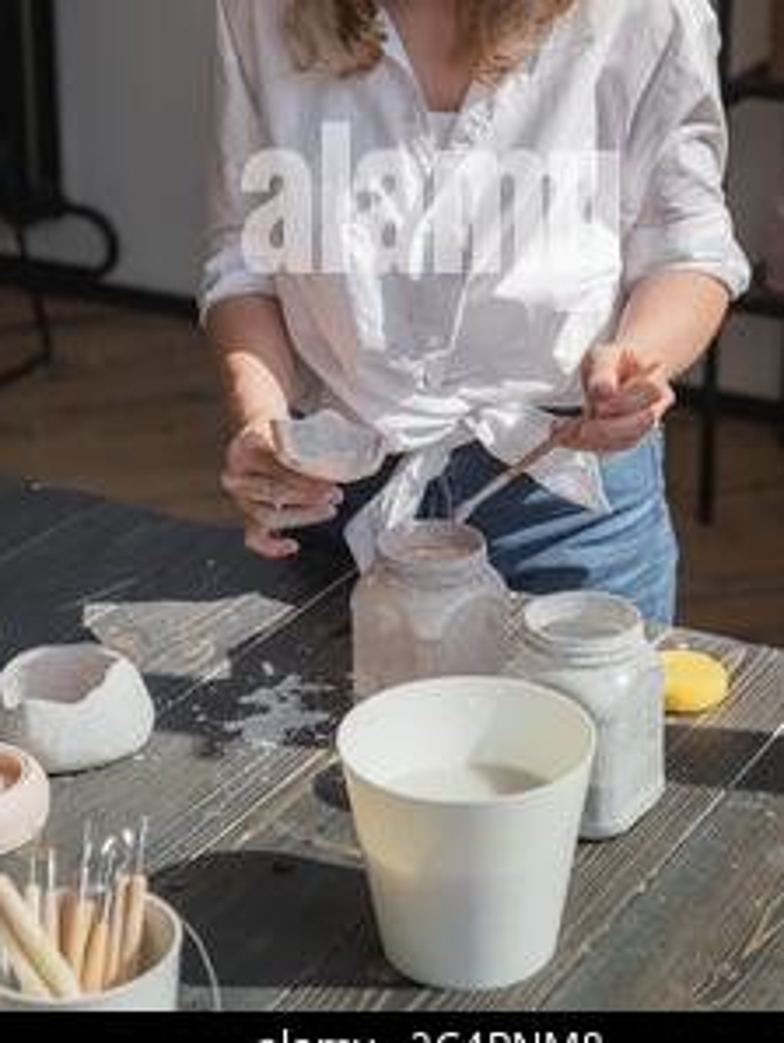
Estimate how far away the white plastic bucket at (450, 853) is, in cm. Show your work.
Endpoints: (464, 676), (464, 991)
Physical size ≈ 16.5 cm
Size in pixels = 991 - 676 = 315 px
Focal length ≈ 2330 px
Distance from the camera = focal length * physical size / size in pixels = 2330 * 16.5 / 315 = 122.0 cm
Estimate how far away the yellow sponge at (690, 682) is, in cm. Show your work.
Endpoints: (686, 647), (686, 717)
Physical size ≈ 4.6 cm
Size in pixels = 717 - 647 = 70 px
Distance from the camera = focal length * physical size / size in pixels = 2330 * 4.6 / 70 = 153.1 cm
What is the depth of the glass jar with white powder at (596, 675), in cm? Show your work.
Endpoints: (535, 597), (637, 824)
Physical size ≈ 14.5 cm
Size in pixels = sqrt((637 - 535)^2 + (824 - 597)^2) = 249 px
Distance from the camera = focal length * physical size / size in pixels = 2330 * 14.5 / 249 = 135.7 cm
